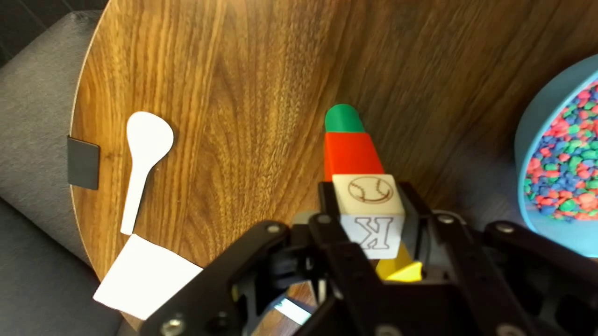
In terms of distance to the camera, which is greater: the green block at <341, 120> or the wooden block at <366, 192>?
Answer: The green block.
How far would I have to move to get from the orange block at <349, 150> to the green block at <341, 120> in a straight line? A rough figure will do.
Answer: 2 inches.
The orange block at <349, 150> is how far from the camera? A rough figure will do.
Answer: 8 inches.
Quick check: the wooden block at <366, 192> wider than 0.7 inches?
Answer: Yes.
